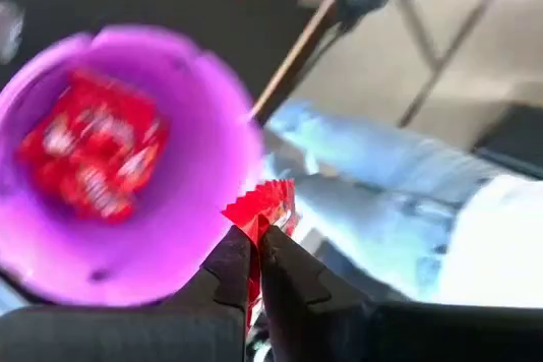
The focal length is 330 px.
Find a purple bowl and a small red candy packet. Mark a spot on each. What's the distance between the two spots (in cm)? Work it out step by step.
Purple bowl: at (89, 262), depth ≈ 25.5 cm
Small red candy packet: at (92, 148), depth ≈ 27.6 cm
Gap in the image plane ≈ 9.1 cm
Depth gap = 27.6 − 25.5 = 2.1 cm
Distance = √(gap in the image plane² + depth gap²) = √(9.1² + 2.1²) = 9.3 cm
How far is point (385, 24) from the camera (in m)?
1.660
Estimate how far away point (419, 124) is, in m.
2.116
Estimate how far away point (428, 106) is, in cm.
209.9
